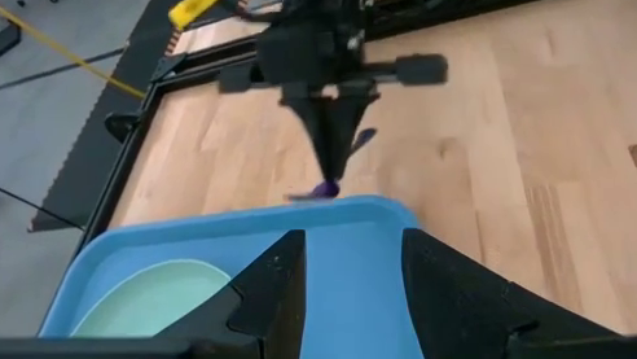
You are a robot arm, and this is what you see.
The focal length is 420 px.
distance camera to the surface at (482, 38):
0.5 m.
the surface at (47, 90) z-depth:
3.0 m.
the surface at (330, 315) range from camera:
0.4 m.
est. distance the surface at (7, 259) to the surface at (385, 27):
2.3 m.
